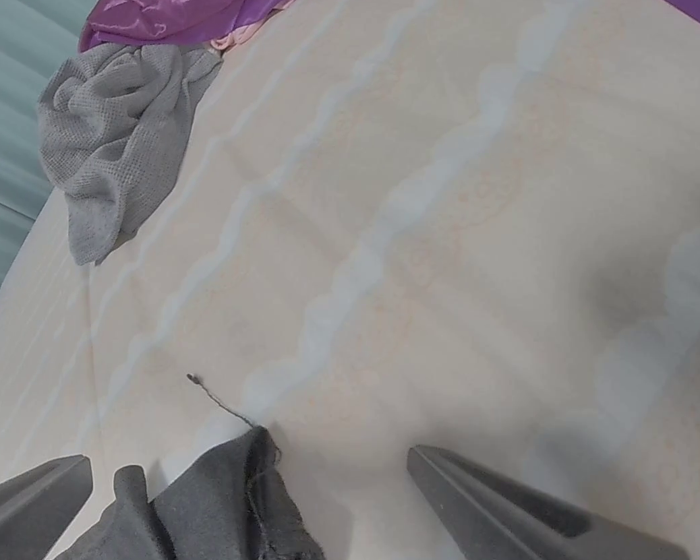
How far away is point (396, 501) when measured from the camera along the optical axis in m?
0.081

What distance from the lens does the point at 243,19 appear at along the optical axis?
272mm

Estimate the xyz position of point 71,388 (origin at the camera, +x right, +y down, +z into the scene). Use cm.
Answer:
(-20.2, 8.3, 19.7)

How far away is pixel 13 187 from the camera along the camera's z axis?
0.990 m

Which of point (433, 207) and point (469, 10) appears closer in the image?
point (433, 207)

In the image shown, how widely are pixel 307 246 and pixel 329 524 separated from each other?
0.093 metres

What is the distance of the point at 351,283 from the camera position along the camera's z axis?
0.378ft

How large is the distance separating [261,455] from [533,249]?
0.316 feet

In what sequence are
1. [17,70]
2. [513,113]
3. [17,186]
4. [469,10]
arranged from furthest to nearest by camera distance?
[17,186] → [17,70] → [469,10] → [513,113]

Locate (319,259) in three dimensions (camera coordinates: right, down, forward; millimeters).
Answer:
(-11, -7, 126)

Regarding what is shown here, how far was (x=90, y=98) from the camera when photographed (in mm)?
191

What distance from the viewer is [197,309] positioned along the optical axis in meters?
0.151

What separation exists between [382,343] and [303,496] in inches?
1.97

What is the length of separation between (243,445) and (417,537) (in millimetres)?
56

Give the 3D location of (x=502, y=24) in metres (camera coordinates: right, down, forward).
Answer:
(0.068, -0.100, 0.125)

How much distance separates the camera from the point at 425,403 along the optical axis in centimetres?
8.9

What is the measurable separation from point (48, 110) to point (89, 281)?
158 mm

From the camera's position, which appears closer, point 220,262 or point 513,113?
point 513,113

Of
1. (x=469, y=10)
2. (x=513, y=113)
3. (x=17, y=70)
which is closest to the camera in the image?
(x=513, y=113)

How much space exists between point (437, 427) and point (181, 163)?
0.795 feet

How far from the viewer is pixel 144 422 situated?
0.139 meters

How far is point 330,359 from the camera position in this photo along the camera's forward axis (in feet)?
0.353

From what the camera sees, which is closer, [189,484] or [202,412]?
[189,484]
